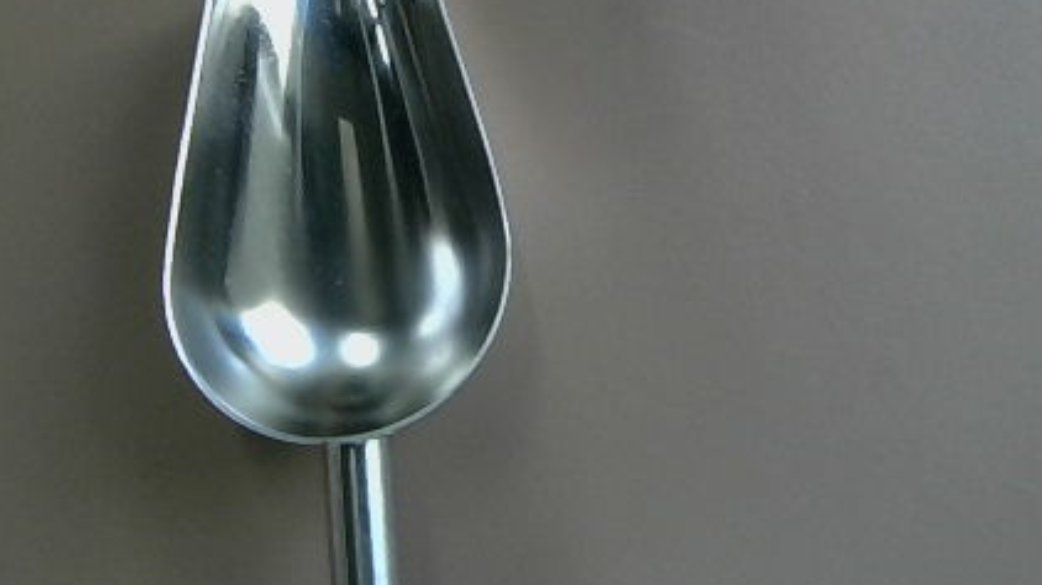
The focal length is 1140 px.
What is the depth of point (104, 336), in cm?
36.0
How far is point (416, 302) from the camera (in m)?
0.331
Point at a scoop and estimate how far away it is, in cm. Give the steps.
Pixel: (339, 248)
Edge pixels: (168, 319), (477, 362)
Size in pixels = sqrt((477 - 168)^2 + (362 - 319)^2) = 312 px
Physical size: about 8.7 cm
Distance = focal length * physical size / size in pixels = 1140 * 8.7 / 312 = 31.8 cm
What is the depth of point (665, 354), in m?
0.347
